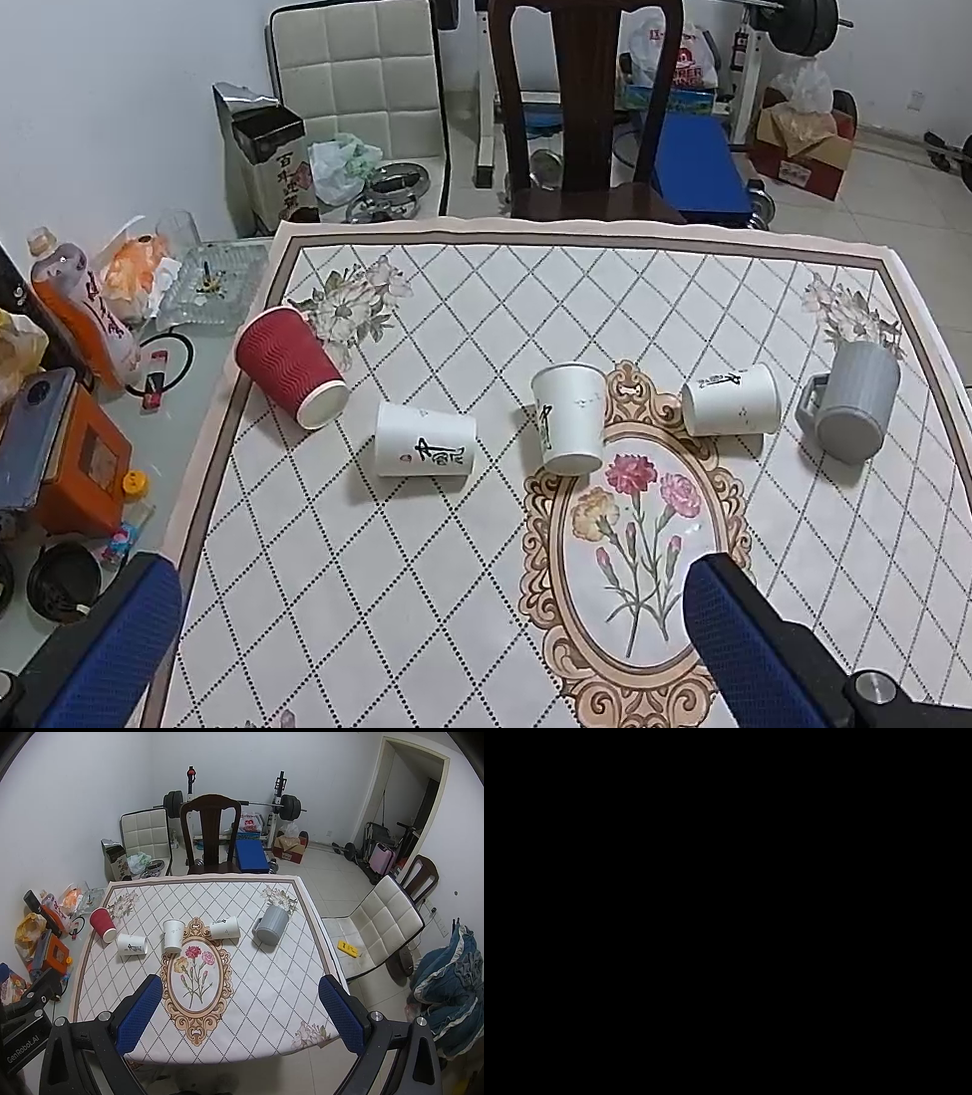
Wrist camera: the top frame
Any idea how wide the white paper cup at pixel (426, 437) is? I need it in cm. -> Measured across, the white paper cup at pixel (426, 437) comes to 6.1 cm.
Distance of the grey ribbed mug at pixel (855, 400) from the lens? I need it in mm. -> The grey ribbed mug at pixel (855, 400) appears at a camera distance of 489 mm.
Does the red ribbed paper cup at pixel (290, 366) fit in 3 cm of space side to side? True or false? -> false
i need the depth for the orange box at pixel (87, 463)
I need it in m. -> From the viewpoint of this photo, the orange box at pixel (87, 463) is 0.535 m away.
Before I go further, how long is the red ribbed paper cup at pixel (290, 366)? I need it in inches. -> Along its longest axis, the red ribbed paper cup at pixel (290, 366) measures 5.2 in.
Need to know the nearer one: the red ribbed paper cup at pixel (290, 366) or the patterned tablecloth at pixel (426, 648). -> In the comparison between the red ribbed paper cup at pixel (290, 366) and the patterned tablecloth at pixel (426, 648), the closer to the camera is the patterned tablecloth.
